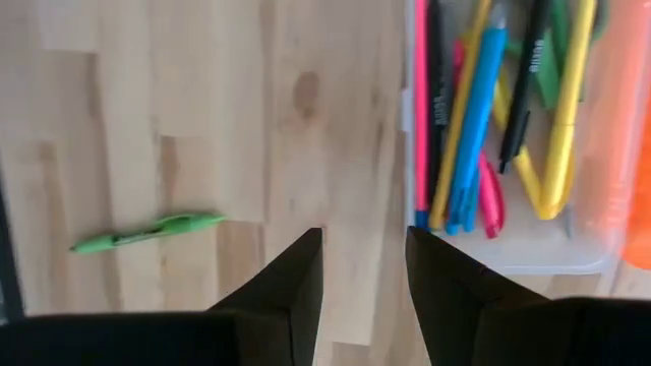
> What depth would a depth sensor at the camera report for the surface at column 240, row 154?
~248 mm
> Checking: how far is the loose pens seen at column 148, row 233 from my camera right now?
~266 mm
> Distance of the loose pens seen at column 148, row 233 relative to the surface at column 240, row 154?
~103 mm
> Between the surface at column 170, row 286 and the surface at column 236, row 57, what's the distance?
~197 mm
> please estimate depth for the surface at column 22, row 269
~290 mm
